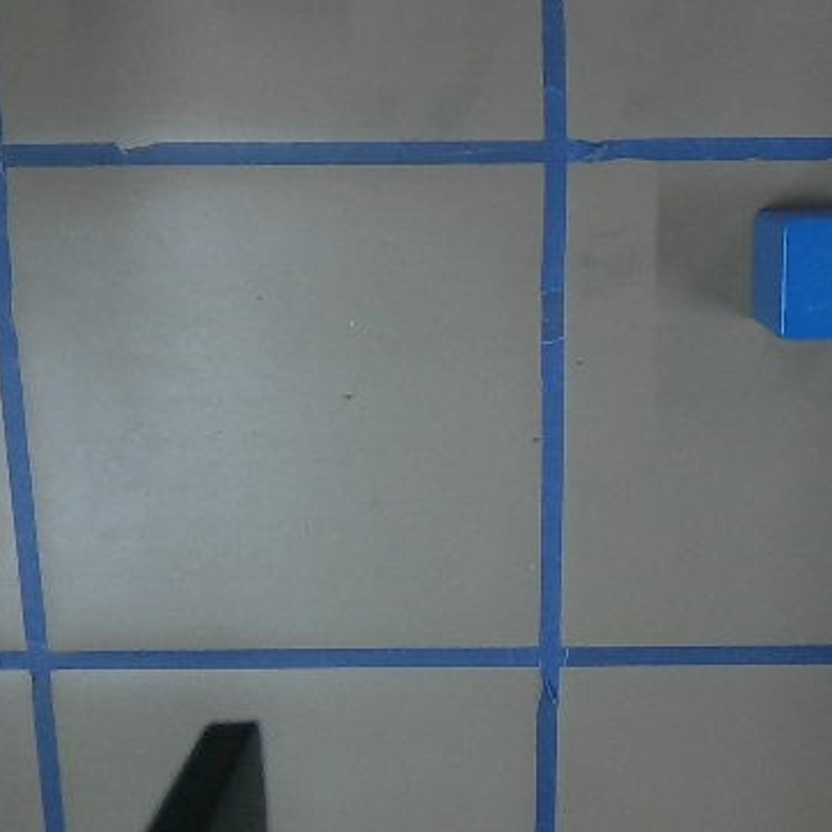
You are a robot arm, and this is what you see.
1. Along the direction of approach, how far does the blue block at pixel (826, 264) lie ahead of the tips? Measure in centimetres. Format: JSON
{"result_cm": 27.4}
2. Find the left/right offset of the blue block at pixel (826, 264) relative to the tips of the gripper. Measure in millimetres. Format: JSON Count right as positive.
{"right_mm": 115}
